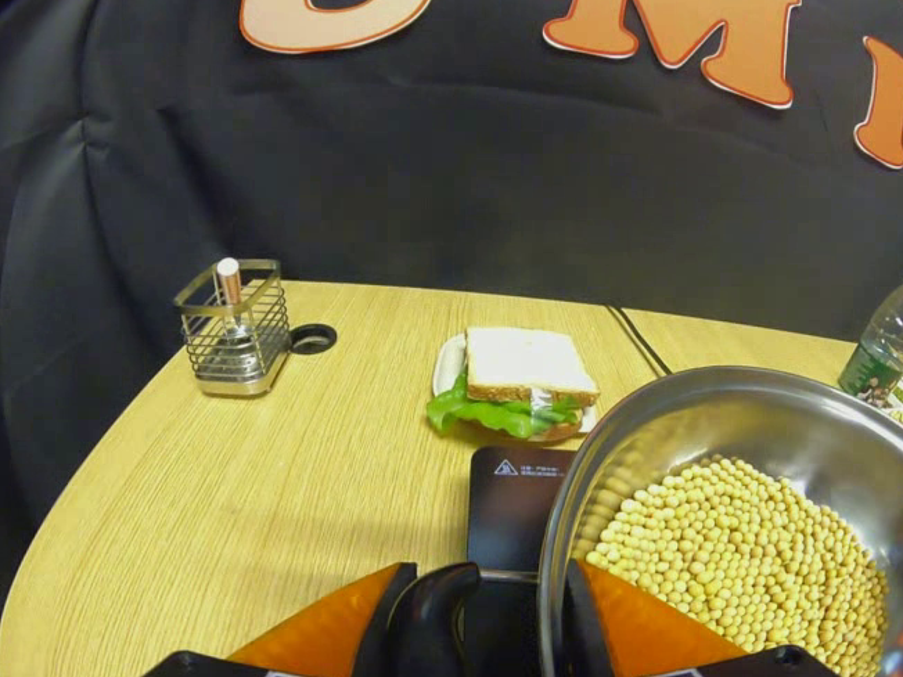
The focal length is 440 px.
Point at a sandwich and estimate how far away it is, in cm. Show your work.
Position in the image: (522, 389)
Edge pixels: (457, 377), (597, 391)
Size in the image = sqrt((597 - 457)^2 + (391 - 377)^2) = 141 px
Real size: about 11.4 cm
Distance from the camera = focal length * real size / size in the image = 440 * 11.4 / 141 = 35.6 cm
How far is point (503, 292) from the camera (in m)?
0.619
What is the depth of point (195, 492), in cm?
25.9
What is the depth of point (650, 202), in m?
0.508
